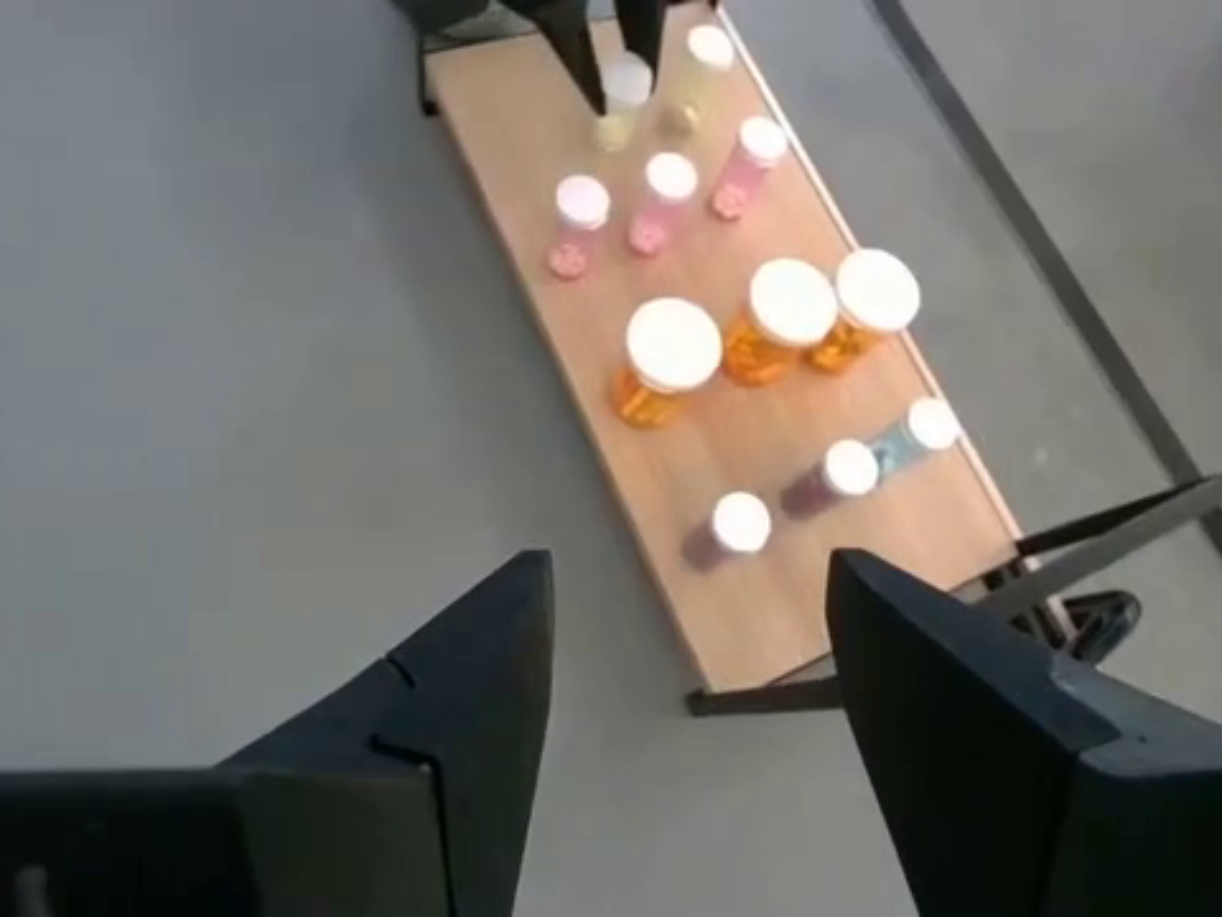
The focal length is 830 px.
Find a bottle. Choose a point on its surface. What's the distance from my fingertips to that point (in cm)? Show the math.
Where the fingertips would meet: at (706, 601), depth ≈ 10.9 cm
Bottle: at (765, 141), depth ≈ 43.0 cm
Forward = object depth − fingertip depth = 43.0 − 10.9 = 32.1 cm
Right of the fingertips ≈ 6.2 cm
Down from the fingertips ≈ -18.5 cm
Distance = √(forward² + right² + down²) = √(32.1² + 6.2² + (-18.5)²) = 37.6 cm
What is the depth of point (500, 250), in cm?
50.0
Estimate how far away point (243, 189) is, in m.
0.476
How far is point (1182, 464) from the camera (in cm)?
156.0
